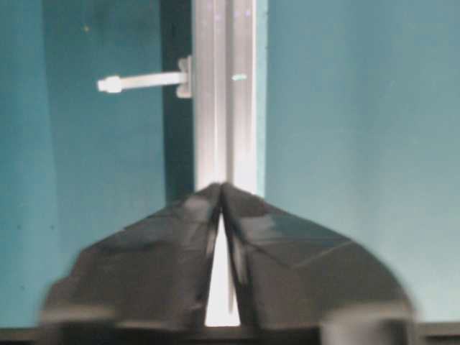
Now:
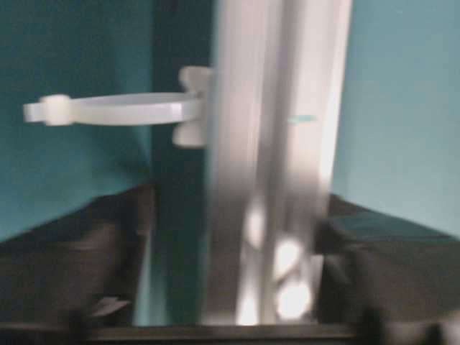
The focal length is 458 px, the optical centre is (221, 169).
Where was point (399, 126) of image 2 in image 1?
[315, 96]
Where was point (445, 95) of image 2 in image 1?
[342, 77]
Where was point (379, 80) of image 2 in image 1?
[300, 69]
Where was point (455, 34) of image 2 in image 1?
[343, 39]
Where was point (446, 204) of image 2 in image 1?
[350, 145]
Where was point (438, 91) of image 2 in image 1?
[337, 74]
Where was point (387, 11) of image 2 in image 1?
[302, 28]
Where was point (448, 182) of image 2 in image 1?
[349, 131]
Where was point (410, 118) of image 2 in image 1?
[321, 91]
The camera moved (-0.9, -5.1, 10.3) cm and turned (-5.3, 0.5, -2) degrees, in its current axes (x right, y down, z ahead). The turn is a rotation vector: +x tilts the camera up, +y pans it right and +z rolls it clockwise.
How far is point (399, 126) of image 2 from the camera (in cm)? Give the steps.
Same point in image 1: (315, 96)
Lens distortion: small
With the camera's turn undone = (315, 96) rotated by (5.3, -0.5, 2) degrees = (316, 55)
Parallax in x = 316 - 399 = -83 px
Pixels from centre = 316 - 221 = 95 px
Depth = (focal length * move right - pixels from centre * move ahead) / parallax = (458 * (-0.9) - 95 * 10.3) / (-83) = (-412.2 - 978.5) / (-83) = -1390.7 / (-83) = 16.8 cm
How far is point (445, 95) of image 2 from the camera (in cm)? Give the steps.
Same point in image 1: (342, 77)
Lens distortion: small
With the camera's turn undone = (342, 77) rotated by (5.3, -0.5, 2) degrees = (344, 37)
Parallax in x = 344 - 445 = -101 px
Pixels from centre = 344 - 221 = 123 px
Depth = (focal length * move right - pixels from centre * move ahead) / parallax = (458 * (-0.9) - 123 * 10.3) / (-101) = (-412.2 - 1266.9) / (-101) = -1679.1 / (-101) = 16.6 cm
